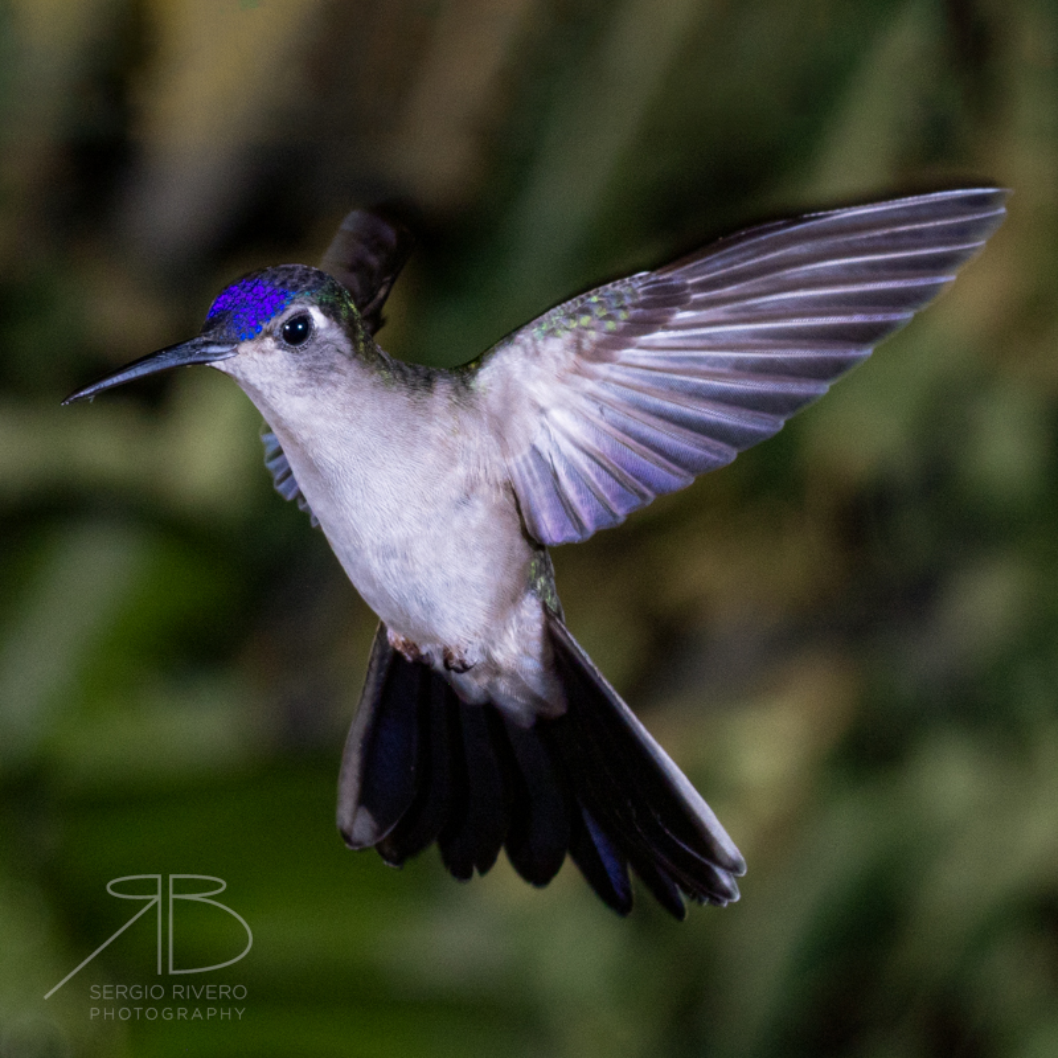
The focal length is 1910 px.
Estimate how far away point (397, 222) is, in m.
0.311
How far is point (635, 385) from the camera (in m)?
0.289
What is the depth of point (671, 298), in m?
0.281
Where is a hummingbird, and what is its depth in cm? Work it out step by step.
Pixel: (527, 491)
Edges: (348, 841), (817, 213)
Apparent size = √((817 − 348)² + (841 − 213)²) = 784 px
Physical size ≈ 11.8 cm
Distance from the camera = focal length × physical size ÷ apparent size = 1910 × 11.8 ÷ 784 = 28.7 cm
